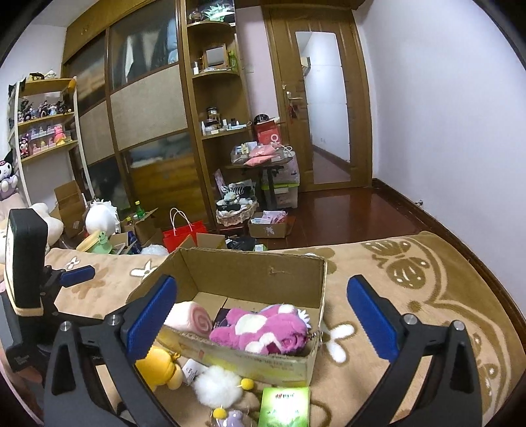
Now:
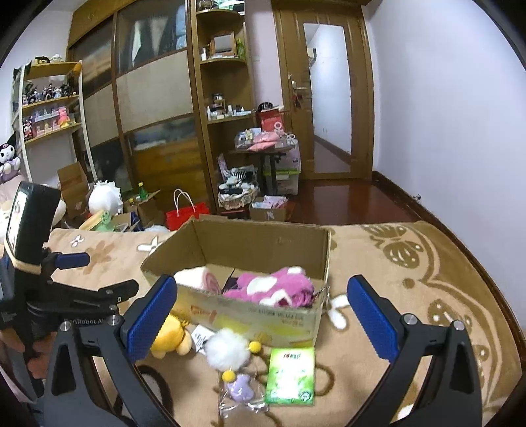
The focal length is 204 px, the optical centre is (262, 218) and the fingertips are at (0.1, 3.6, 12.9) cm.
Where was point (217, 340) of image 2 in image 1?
[206, 380]
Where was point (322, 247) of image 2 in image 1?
[317, 277]
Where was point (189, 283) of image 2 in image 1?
[174, 323]
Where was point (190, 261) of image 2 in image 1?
[180, 291]
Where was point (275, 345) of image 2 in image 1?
[268, 382]
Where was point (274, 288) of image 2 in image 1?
[263, 330]
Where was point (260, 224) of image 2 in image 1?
[251, 254]
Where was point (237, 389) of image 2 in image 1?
[229, 424]
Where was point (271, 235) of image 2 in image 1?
[263, 264]
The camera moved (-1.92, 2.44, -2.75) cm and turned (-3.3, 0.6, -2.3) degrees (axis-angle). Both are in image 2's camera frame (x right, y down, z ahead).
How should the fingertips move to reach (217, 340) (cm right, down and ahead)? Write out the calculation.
In image 1: (206, 380)
Lens distortion: too large to triangulate
Depth ≈ 21.1 cm
Right of the camera ≈ -5.4 cm
Down from the camera ≈ 14.9 cm
From the fingertips = (right, down, depth) - fingertips = (-5.4, 14.9, 21.1) - (0.1, 3.6, 12.9) = (-5.5, 11.3, 8.2) cm
Between the fingers? no
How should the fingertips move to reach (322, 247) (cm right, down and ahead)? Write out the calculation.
In image 1: (317, 277)
Lens distortion: too large to triangulate
Depth ≈ 29.7 cm
Right of the camera ≈ 9.1 cm
Down from the camera ≈ 4.5 cm
From the fingertips = (right, down, depth) - fingertips = (9.1, 4.5, 29.7) - (0.1, 3.6, 12.9) = (9.0, 0.9, 16.8) cm
Between the fingers? no
